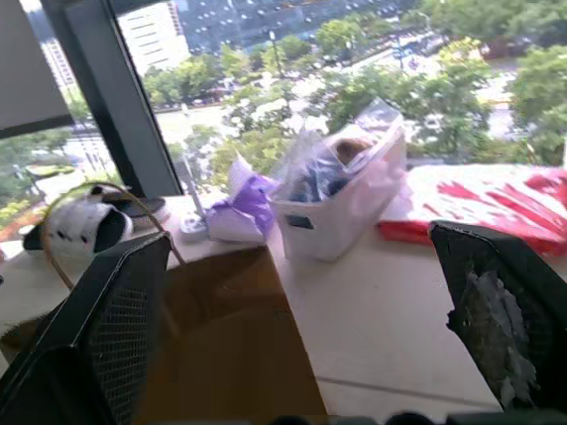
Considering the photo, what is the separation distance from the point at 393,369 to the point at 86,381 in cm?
32.5

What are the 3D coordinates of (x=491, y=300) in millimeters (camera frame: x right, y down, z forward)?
(40, 17, 76)

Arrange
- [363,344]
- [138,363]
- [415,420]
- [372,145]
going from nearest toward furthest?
[415,420], [138,363], [363,344], [372,145]

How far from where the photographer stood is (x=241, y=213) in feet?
1.914

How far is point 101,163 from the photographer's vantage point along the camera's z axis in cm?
113.9

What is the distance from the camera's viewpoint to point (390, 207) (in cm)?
51.7

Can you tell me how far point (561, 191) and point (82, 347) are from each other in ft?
1.794

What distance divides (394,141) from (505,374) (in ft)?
1.771

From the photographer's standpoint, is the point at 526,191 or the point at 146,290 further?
the point at 526,191

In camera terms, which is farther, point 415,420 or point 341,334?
point 341,334

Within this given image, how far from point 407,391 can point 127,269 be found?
30.7 centimetres

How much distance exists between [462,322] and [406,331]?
0.309 metres

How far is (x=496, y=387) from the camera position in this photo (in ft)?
0.247

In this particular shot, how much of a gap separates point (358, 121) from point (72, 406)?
1.977ft

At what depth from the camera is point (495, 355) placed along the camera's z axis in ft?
0.245

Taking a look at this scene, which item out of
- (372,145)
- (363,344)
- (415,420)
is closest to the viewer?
(415,420)

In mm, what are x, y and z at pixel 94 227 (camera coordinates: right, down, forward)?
(-312, 25, 629)

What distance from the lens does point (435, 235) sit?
0.106m

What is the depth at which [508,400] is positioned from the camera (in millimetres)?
72

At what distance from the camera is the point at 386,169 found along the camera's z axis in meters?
0.560

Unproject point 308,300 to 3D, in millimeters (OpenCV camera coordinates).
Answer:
(28, 100, 445)

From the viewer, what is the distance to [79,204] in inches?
25.63

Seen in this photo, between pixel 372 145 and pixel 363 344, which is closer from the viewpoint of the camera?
pixel 363 344
